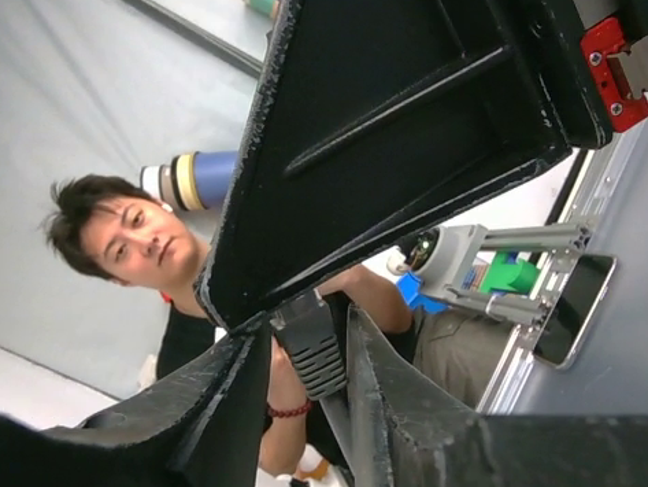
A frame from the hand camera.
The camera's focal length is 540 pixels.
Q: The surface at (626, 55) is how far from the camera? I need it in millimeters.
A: It's about 92 millimeters away.
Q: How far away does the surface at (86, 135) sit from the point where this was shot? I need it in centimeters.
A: 234.8 centimeters.
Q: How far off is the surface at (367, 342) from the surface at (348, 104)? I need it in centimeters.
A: Estimated: 4.8 centimeters.
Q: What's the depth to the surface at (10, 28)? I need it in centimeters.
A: It's 232.3 centimeters away.
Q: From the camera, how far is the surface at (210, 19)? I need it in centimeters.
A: Maybe 242.8 centimeters.
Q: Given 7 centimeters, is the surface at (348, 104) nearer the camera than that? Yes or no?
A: No.
